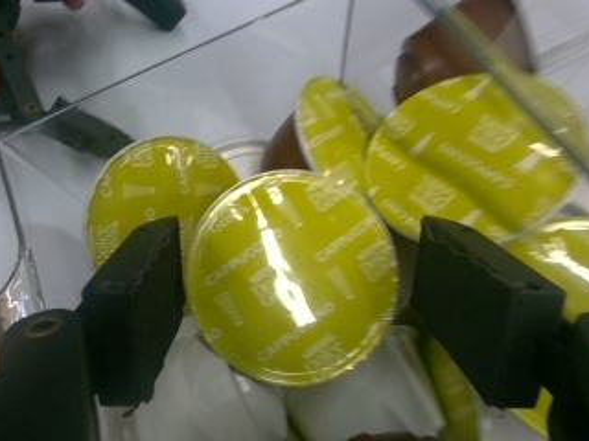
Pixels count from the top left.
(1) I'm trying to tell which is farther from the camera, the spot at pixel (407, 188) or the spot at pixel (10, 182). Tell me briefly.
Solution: The spot at pixel (10, 182), I'd say.
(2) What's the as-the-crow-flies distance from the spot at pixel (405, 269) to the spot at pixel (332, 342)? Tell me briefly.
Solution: approx 1.0 inches
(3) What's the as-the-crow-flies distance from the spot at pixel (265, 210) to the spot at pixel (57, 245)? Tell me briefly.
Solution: Estimated: 5.7 inches.
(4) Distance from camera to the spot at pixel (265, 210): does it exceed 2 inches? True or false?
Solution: True
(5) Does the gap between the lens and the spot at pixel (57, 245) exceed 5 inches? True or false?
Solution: True
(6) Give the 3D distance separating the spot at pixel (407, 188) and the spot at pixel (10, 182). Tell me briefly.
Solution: Around 8.3 inches.
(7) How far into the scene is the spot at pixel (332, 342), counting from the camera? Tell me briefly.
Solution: Around 3.8 inches.
